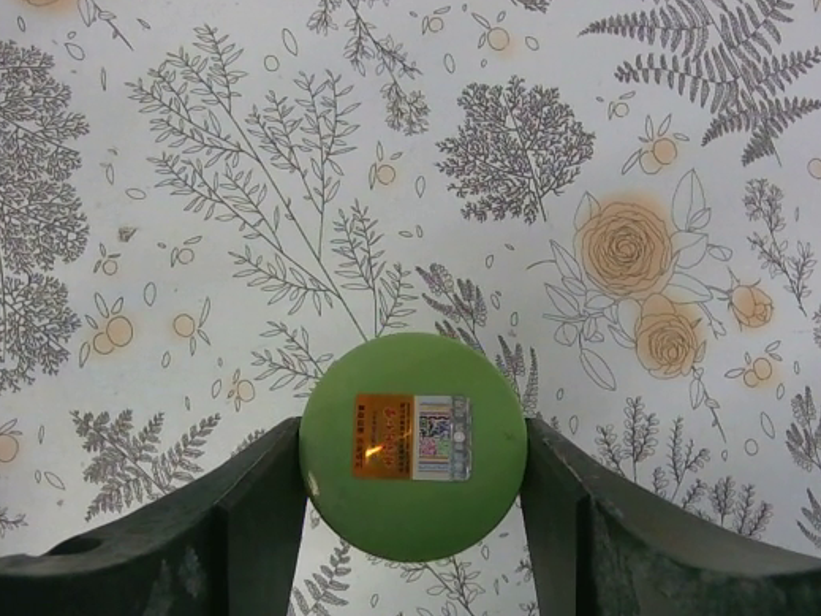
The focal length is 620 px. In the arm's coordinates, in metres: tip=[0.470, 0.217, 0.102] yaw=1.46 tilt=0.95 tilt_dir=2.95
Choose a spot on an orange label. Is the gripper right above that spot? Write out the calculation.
Orange label: pixel (383, 417)
Going straight down, the gripper lands at: (408, 437)
Gap right in the image: about -0.007 m
Gap up in the image: about 0.005 m
Image right, in the arm's axes = (cos(yaw), sin(yaw)) = (cos(1.46), sin(1.46)) = (0.111, 0.994)
Image up, in the arm's axes = (-sin(yaw), cos(yaw)) = (-0.994, 0.111)
Move = gap right * image right + gap up * image up = -0.007 * (0.111, 0.994) + 0.005 * (-0.994, 0.111) = (-0.006, -0.006) m
Goal = tip + move = (0.470, 0.217) + (-0.006, -0.006) = (0.464, 0.211) m
Distance to move = sqrt((-0.006)^2 + (-0.006)^2) = 0.008 m
Lined up (within 0.02 m)? 0.008 < 0.02, so yes
